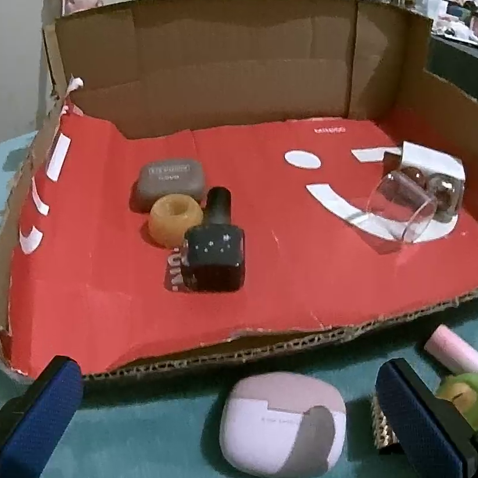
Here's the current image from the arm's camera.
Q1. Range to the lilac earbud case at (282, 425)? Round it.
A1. 0.12 m.

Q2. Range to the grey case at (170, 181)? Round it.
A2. 0.25 m.

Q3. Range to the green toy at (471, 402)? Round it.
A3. 0.11 m.

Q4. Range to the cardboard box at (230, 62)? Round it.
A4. 0.30 m.

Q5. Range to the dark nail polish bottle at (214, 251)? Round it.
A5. 0.19 m.

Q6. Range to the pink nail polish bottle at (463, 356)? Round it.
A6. 0.15 m.

